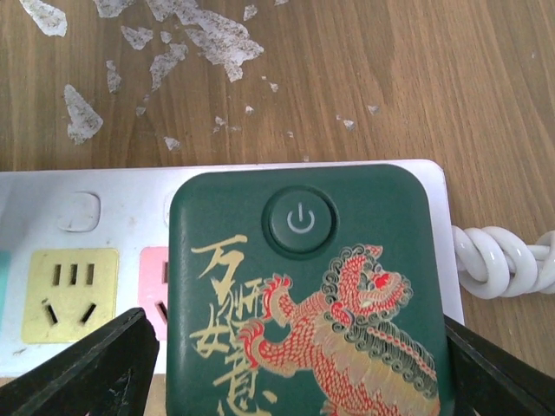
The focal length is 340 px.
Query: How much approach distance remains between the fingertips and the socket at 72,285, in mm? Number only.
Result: 28
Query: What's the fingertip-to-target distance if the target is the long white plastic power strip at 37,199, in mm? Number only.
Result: 108
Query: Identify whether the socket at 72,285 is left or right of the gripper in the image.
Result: left
